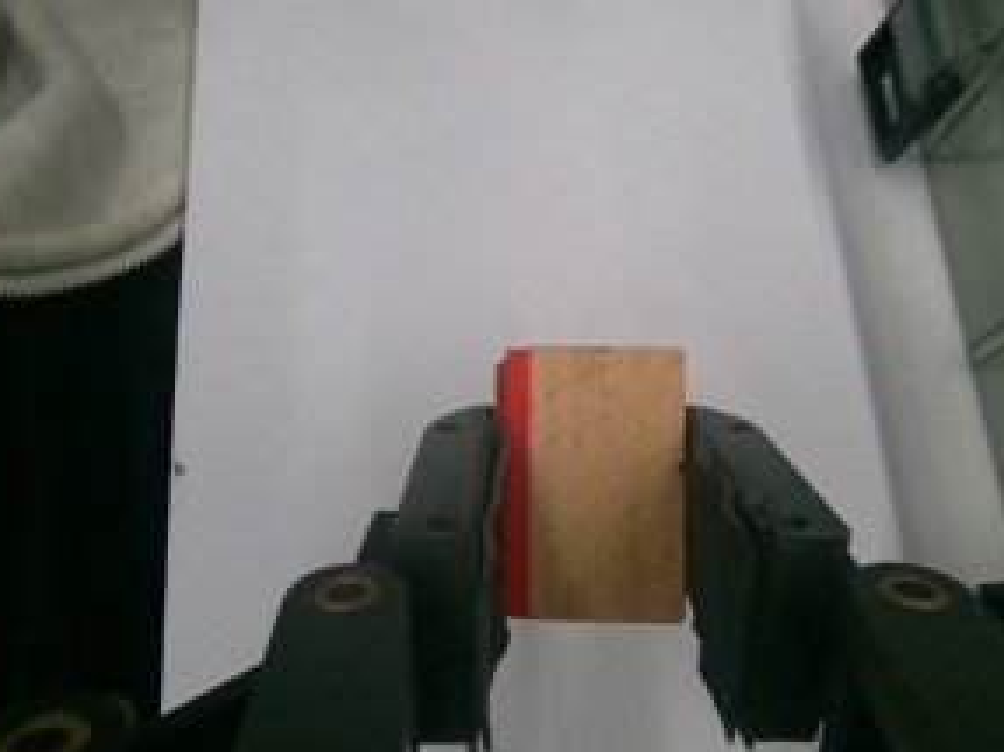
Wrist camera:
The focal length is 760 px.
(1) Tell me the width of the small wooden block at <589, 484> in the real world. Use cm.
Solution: Roughly 2.0cm.
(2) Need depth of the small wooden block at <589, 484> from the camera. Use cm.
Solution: The small wooden block at <589, 484> sits about 8.2cm away.
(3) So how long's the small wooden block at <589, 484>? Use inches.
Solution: It's 1.2in long.
